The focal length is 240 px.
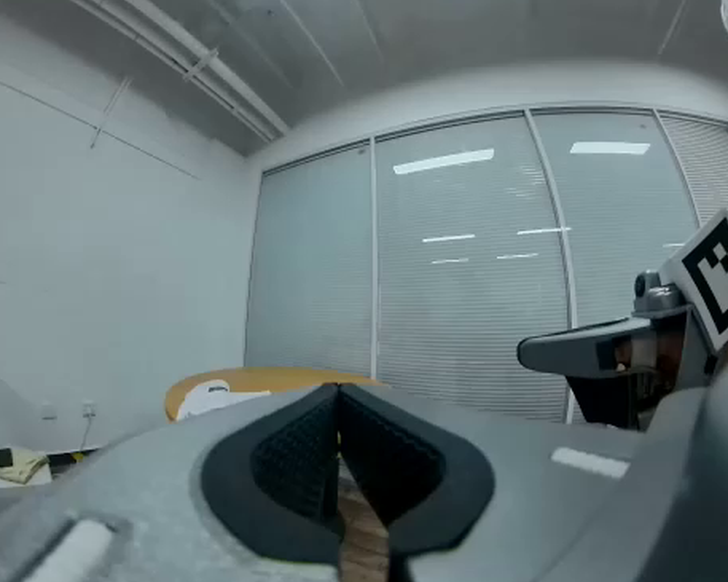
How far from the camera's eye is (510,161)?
1.305 metres

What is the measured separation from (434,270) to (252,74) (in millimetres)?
2610

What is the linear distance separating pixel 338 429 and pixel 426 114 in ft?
6.734

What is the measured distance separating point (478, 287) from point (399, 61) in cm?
215.0

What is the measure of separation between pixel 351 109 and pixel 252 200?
1249 millimetres

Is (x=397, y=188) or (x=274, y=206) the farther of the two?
(x=274, y=206)

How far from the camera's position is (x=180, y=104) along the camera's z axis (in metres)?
1.391

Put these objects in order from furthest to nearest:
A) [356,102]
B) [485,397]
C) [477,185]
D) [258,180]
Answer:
1. [258,180]
2. [356,102]
3. [477,185]
4. [485,397]

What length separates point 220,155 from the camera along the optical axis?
6.114ft

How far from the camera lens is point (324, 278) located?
166.7 cm

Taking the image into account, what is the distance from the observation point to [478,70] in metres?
1.420

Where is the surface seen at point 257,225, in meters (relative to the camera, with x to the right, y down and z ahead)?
(-0.959, -0.586, 1.979)

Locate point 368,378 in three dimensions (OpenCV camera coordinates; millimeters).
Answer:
(32, 500, 1347)

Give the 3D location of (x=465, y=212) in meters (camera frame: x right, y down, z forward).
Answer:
(0.629, -0.465, 1.380)

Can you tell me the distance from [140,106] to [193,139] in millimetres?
550

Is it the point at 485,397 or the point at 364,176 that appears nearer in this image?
the point at 485,397

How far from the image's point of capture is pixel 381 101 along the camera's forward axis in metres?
1.683

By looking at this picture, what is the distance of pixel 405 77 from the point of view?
1.637m

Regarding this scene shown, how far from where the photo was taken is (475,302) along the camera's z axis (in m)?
1.311

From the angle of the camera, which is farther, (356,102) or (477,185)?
(356,102)

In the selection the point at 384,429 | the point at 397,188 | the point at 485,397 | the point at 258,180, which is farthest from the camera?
the point at 258,180

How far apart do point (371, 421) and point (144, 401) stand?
1.989m

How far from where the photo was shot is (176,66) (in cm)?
98.6
